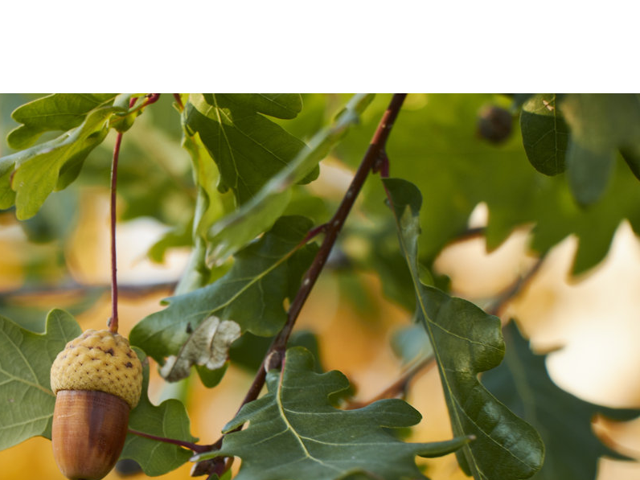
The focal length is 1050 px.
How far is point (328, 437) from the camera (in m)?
0.194
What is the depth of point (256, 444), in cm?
19.4
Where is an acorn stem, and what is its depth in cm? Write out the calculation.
Location: (112, 237)
Endpoints: (114, 332), (119, 133)
Size in pixels = sqrt((119 - 114)^2 + (332 - 133)^2) = 199 px
Real size: about 4.3 cm
Distance = focal length * real size / size in pixels = 1050 * 4.3 / 199 = 22.7 cm
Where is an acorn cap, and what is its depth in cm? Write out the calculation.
Location: (99, 367)
Endpoints: (55, 359), (141, 373)
Size in pixels = sqrt((141 - 55)^2 + (373 - 359)^2) = 87 px
Real size: about 1.8 cm
Distance = focal length * real size / size in pixels = 1050 * 1.8 / 87 = 21.7 cm
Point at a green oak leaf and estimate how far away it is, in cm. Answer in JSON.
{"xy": [480, 414], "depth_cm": 20.6}
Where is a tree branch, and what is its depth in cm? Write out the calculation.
Location: (324, 252)
Endpoints: (209, 471), (404, 93)
Size in pixels = sqrt((404 - 209)^2 + (471 - 93)^2) = 425 px
Real size: about 9.2 cm
Distance = focal length * real size / size in pixels = 1050 * 9.2 / 425 = 22.7 cm
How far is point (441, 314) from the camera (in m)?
0.211
